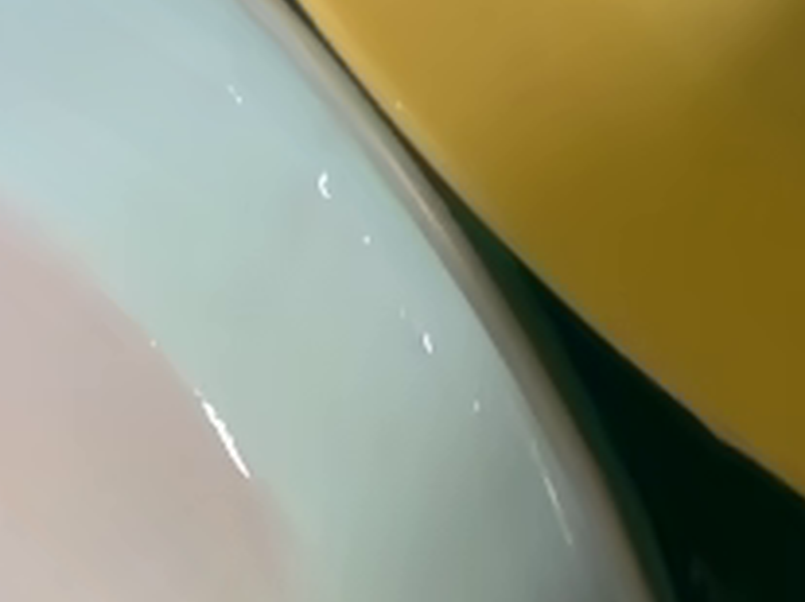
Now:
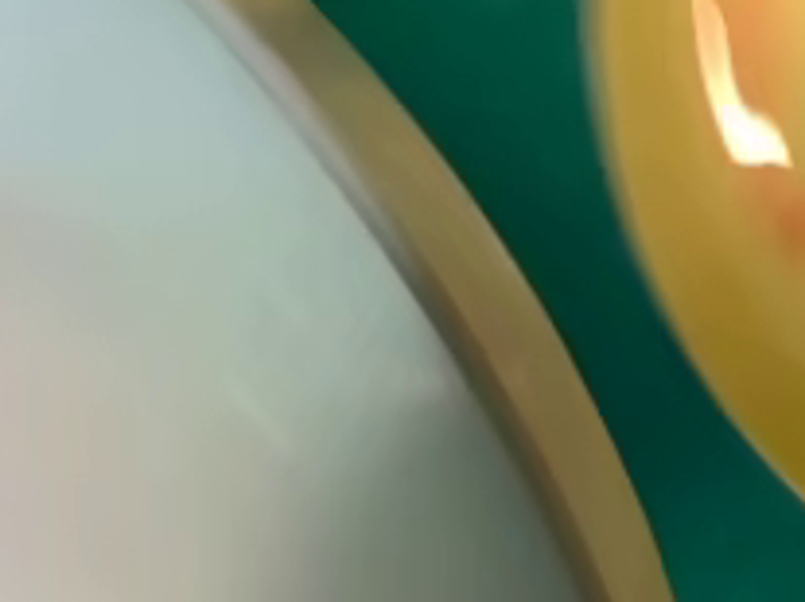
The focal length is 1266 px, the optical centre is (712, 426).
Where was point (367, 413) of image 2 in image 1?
moved
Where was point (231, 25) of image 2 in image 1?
moved
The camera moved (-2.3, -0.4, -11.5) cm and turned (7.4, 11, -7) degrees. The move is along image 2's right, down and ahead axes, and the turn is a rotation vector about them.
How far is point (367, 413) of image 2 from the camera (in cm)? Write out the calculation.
In image 1: it moved, so can't triangulate
Depth: about 10.1 cm
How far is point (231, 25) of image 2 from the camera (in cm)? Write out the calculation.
In image 1: it moved, so can't triangulate
Depth: about 9.4 cm
